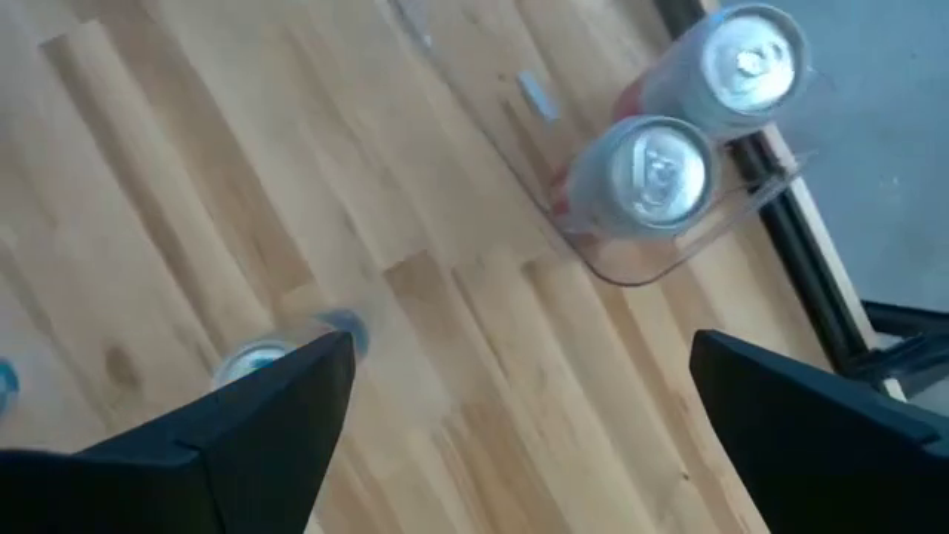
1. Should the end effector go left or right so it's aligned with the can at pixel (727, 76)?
Right.
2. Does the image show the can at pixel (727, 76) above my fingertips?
Yes.
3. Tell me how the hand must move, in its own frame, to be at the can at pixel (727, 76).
Right: 10.9 cm, then up: 6.1 cm, then forward: 15.9 cm.
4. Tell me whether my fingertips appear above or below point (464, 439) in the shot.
Above.
